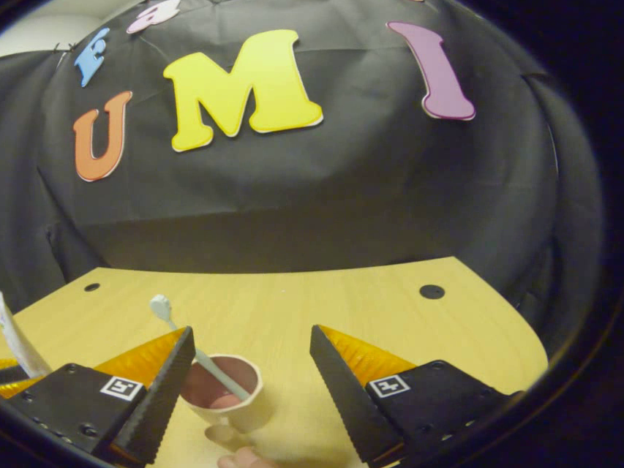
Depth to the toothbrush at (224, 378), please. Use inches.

around 6.6 in

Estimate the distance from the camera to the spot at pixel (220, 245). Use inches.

around 20.3 in

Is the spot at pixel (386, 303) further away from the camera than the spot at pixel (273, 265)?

no

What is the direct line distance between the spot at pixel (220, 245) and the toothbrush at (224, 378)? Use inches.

around 15.6 in

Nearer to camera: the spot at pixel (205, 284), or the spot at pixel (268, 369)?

the spot at pixel (268, 369)

